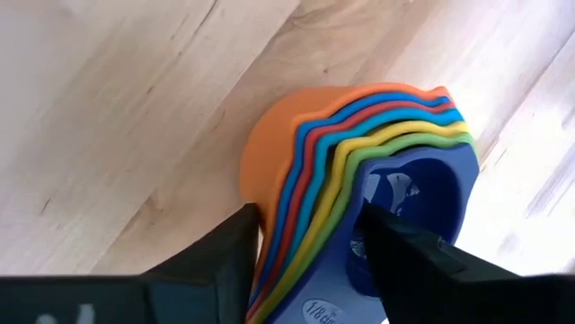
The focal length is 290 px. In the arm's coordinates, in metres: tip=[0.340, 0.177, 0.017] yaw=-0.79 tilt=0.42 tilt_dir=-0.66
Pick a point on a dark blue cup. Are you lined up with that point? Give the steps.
Dark blue cup: pixel (422, 194)
Where the gripper would land: (313, 213)
Error right in the image ≈ 0.032 m
Error up in the image ≈ 0.010 m
Image right, in the arm's axes = (cos(yaw), sin(yaw)) = (cos(-0.79), sin(-0.79)) = (0.704, -0.710)
Image up, in the arm's axes = (-sin(yaw), cos(yaw)) = (0.710, 0.704)
Move = error right × image right + error up × image up = 0.032 × (0.704, -0.710) + 0.010 × (0.710, 0.704) = (0.030, -0.016) m
Target = tip + move = (0.340, 0.177) + (0.030, -0.016) = (0.370, 0.161) m
Distance to move = √(0.030² + (-0.016)²) = 0.034 m
Lined up (within 0.02 m)? 0.034 ≥ 0.02, so no
